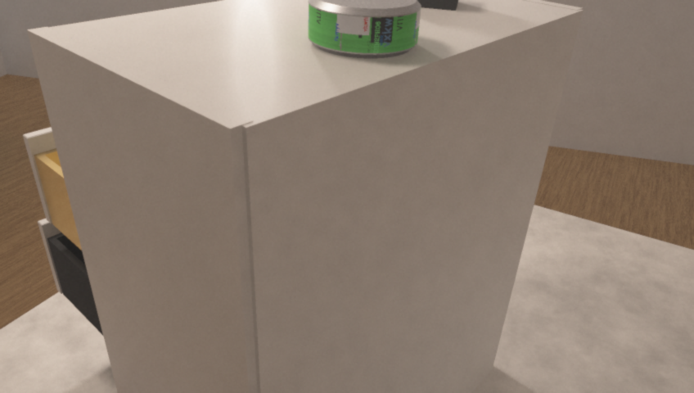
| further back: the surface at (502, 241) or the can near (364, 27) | The surface at (502, 241) |
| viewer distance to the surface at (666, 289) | 103.9 centimeters |
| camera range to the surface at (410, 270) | 50.2 centimeters |
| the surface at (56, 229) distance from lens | 70.2 centimeters |
